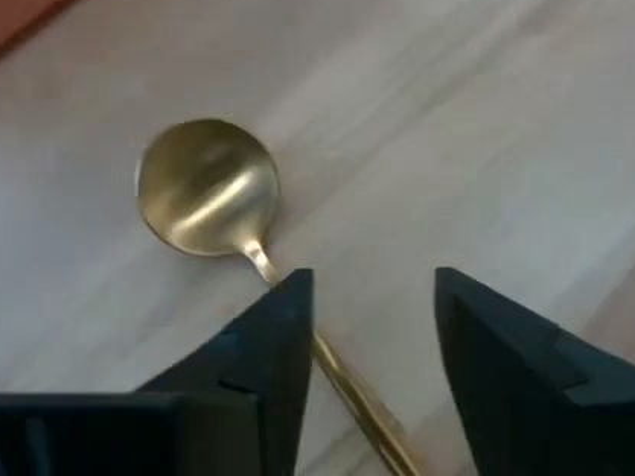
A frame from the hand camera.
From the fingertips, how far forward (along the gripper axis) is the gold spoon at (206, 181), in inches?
Approximately 1.5in
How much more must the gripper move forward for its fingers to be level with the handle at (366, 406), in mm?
Approximately 13mm
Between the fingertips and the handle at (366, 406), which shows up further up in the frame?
The fingertips
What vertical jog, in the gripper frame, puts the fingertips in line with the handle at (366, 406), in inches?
Down 1.7in
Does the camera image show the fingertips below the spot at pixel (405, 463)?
No
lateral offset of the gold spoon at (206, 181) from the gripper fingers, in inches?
Left 1.8in
